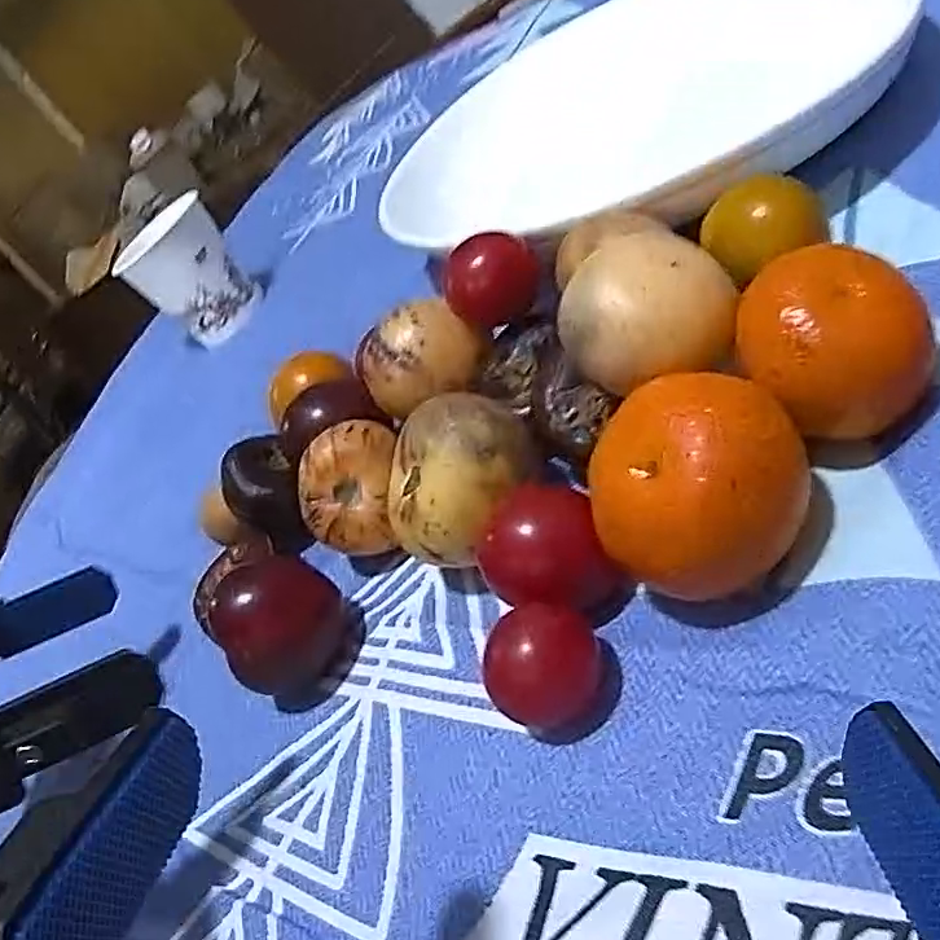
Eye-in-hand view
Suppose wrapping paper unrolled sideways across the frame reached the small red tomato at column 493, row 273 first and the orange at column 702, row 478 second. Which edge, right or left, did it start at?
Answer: Left.
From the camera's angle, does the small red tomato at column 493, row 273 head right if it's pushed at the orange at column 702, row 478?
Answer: Yes.
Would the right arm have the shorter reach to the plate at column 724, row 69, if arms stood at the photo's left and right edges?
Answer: Yes.
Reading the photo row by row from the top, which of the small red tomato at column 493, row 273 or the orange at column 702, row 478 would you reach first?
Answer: The small red tomato.
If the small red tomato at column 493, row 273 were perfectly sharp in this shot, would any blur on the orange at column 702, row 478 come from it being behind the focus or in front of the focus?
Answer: In front of the focus.
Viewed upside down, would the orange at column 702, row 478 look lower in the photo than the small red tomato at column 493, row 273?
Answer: No.
